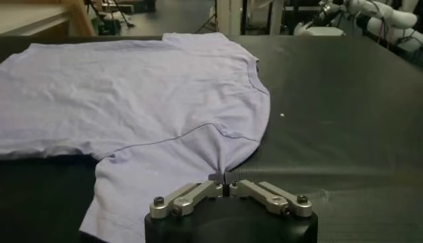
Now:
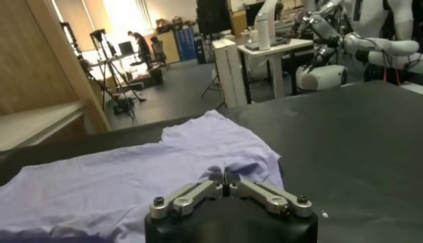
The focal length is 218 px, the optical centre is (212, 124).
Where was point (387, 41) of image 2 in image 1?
[390, 9]
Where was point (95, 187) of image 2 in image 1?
[91, 76]
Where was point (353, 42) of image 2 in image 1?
[358, 3]
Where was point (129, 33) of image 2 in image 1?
out of view
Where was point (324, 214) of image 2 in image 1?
[281, 115]
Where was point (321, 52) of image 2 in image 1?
[325, 9]
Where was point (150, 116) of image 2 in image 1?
hidden
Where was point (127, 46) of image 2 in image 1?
out of view
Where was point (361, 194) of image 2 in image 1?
[313, 108]
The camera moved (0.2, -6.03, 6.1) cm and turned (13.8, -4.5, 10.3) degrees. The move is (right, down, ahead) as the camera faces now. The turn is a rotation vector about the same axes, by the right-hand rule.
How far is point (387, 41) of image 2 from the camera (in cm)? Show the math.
Match in image 1: (390, 9)
Lens distortion: small
Corrected for the turn = (390, 9) rotated by (-13.8, 4.5, -10.3) degrees = (380, 36)
Shift in x = 380 - 387 = -7 px, too small to triangulate
Depth ≈ 128.0 cm
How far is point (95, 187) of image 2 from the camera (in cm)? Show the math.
Match in image 1: (91, 76)
Lens distortion: small
Corrected for the turn = (91, 76) rotated by (-13.8, 4.5, -10.3) degrees = (112, 149)
Shift in y = 149 - 187 = -38 px
Pixels from centre = 149 - 124 = 25 px
Depth = (focal length * move down - pixels from centre * move ahead) / shift = (218 * (-6.03) - 25 * 6.1) / (-38) = (-1314.54 - 152.5) / (-38) = -1467.04 / (-38) = 38.6 cm
